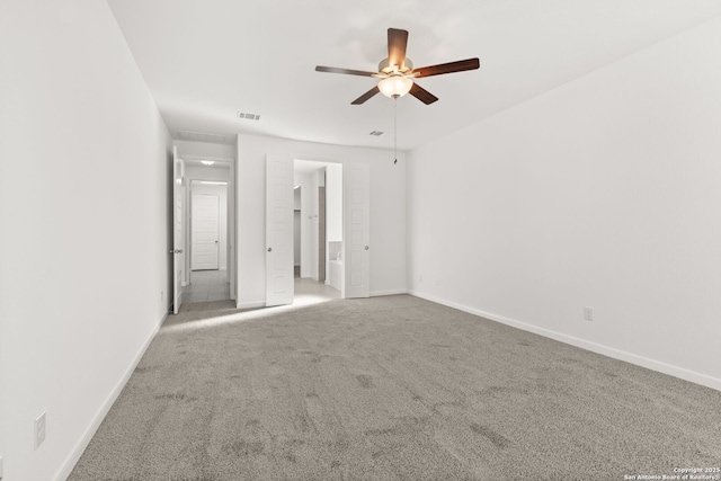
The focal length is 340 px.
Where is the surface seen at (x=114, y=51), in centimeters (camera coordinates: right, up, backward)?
(-177, 136, -246)

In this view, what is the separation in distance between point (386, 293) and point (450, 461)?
15.6 ft

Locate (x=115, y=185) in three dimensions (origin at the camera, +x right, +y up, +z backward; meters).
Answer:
(-1.76, 0.40, -2.45)

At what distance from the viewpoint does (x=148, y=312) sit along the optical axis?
3594mm

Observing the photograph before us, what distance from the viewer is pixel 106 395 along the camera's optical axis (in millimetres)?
2205

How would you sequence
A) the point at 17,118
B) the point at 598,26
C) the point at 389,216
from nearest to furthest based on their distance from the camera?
the point at 17,118, the point at 598,26, the point at 389,216

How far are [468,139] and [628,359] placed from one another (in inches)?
132

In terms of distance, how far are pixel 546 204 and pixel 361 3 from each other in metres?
2.88

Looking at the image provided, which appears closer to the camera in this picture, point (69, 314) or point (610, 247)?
point (69, 314)

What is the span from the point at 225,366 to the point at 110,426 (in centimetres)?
98

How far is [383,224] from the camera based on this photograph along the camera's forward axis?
21.2 ft

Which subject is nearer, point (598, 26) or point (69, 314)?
point (69, 314)

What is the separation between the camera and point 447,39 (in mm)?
2764

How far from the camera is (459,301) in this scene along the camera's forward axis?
17.2 feet

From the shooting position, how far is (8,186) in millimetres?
1214

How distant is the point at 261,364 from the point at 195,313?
97.6 inches

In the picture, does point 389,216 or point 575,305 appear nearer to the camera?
point 575,305

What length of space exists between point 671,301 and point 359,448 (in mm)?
2819

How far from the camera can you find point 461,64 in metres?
2.50

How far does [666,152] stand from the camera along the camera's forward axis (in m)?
2.86

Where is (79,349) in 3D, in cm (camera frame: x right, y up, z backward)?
(-149, -58, -182)

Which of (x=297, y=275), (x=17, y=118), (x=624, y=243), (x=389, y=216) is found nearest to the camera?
(x=17, y=118)

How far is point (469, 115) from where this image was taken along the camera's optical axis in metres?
4.57
